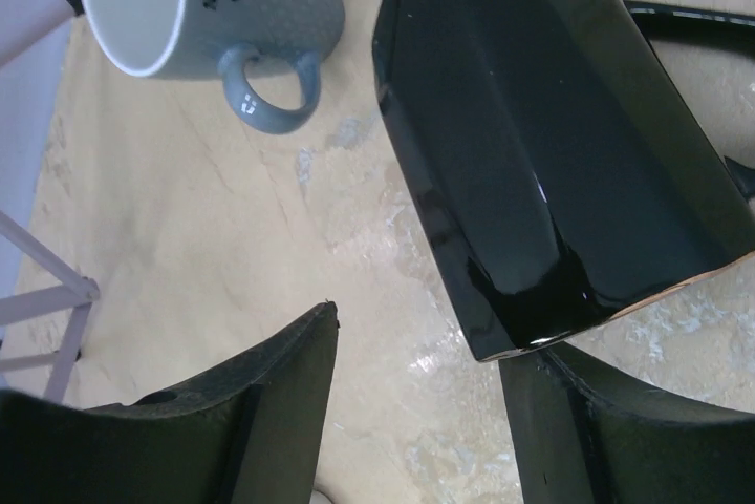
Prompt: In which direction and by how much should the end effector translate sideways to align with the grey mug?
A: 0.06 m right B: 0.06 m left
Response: B: 0.06 m left

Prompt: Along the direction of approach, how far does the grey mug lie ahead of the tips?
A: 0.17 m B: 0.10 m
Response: B: 0.10 m

